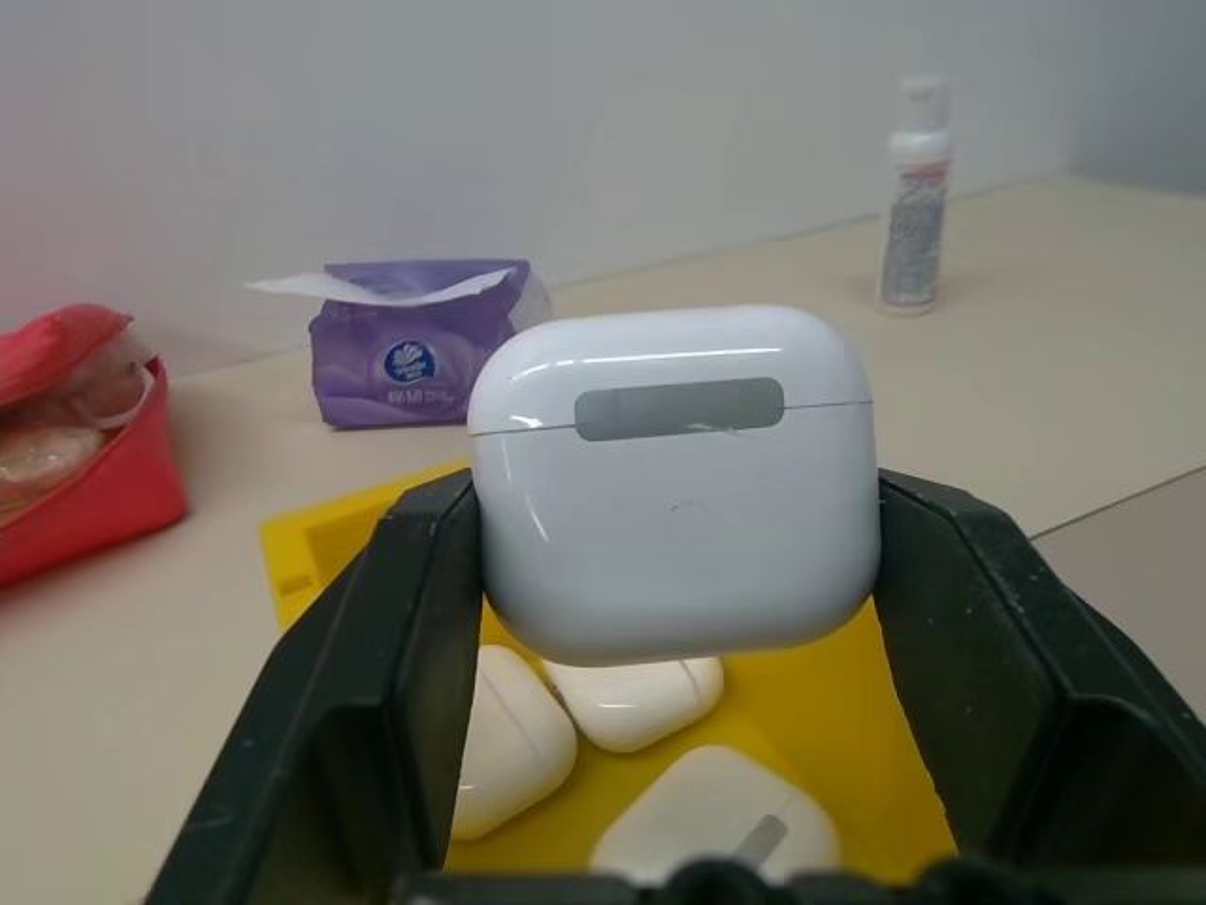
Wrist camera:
Question: I'm about to grab the white case at (x=675, y=476). How wide is it? Give it in inches. Number only.
Answer: 1.9

Question: Let me know the depth of the white case at (x=675, y=476). Give it in inches. Number only.
Answer: 3.4

